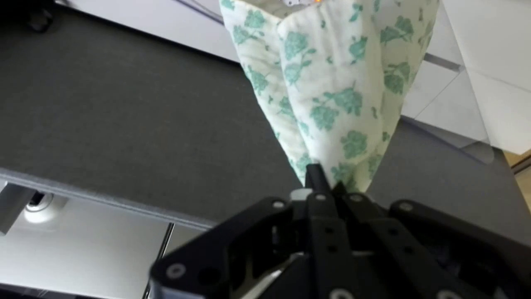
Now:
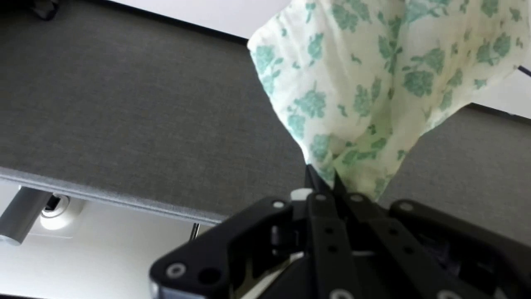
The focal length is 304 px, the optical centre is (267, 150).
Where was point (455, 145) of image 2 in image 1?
[406, 162]
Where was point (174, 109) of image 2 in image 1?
[153, 119]
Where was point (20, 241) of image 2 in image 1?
[4, 232]
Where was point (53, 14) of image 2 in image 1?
[46, 27]
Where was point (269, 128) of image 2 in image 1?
[238, 140]
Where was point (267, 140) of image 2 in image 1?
[236, 151]
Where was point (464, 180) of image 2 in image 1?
[410, 194]
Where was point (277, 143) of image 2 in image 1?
[244, 154]
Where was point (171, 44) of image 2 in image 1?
[155, 59]
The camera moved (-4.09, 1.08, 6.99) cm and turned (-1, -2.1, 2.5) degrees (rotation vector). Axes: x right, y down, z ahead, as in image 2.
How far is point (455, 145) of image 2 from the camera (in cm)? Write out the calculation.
In image 1: (406, 162)
Lens distortion: small
With the camera's turn undone = (406, 162) rotated by (1, 2.1, -2.5) degrees = (420, 150)
Disparity in x = 420 - 455 = -35 px
Pixels from centre = 420 - 267 = 153 px
Depth = (focal length * move right - pixels from centre * move ahead) / disparity = (304 * (-4.09) - 153 * 6.99) / (-35) = (-1243.36 - 1069.47) / (-35) = -2312.83 / (-35) = 66.1 cm
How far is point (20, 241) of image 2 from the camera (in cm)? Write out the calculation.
In image 1: (4, 232)
Lens distortion: small
With the camera's turn undone = (4, 232) rotated by (1, 2.1, -2.5) degrees = (28, 235)
Disparity in x = 28 - 20 = 8 px, too small to triangulate
Estimated depth ≈ 57.9 cm
